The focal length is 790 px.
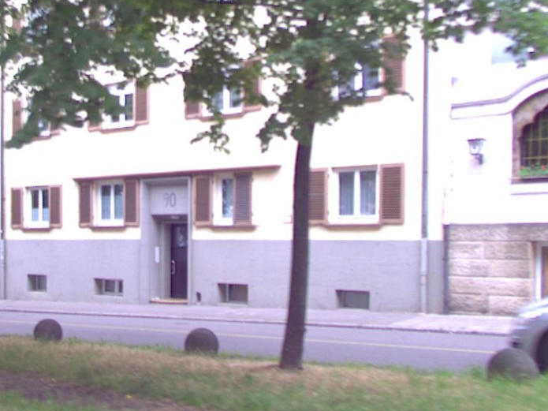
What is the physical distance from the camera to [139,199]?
2359cm

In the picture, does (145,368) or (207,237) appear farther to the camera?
(207,237)

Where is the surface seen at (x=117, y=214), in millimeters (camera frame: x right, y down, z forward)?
(-4950, 274, 24437)

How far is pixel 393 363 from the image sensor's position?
430 inches

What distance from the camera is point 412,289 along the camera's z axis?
62.3ft

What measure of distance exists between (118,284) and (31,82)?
20.5m

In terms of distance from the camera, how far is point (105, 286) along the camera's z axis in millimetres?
24940

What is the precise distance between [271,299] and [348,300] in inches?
80.3

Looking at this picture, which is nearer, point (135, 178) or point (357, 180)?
point (357, 180)

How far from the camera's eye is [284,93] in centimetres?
842

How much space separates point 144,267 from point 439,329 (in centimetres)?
1029

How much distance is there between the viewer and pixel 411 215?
19080 mm

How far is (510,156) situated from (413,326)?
14.4ft

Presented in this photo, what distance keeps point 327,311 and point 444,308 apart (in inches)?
110

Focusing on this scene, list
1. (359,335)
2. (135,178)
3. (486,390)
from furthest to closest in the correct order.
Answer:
(135,178) > (359,335) > (486,390)

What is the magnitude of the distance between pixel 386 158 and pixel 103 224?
31.6ft

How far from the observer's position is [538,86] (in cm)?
1770

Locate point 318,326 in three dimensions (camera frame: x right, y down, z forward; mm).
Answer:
(942, 2569, 17321)

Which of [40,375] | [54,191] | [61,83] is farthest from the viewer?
[54,191]

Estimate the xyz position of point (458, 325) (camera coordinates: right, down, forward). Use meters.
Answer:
(3.60, 2.34, 16.31)

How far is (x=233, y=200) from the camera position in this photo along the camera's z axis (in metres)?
21.7

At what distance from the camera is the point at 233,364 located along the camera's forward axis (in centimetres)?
953

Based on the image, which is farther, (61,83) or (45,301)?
(45,301)
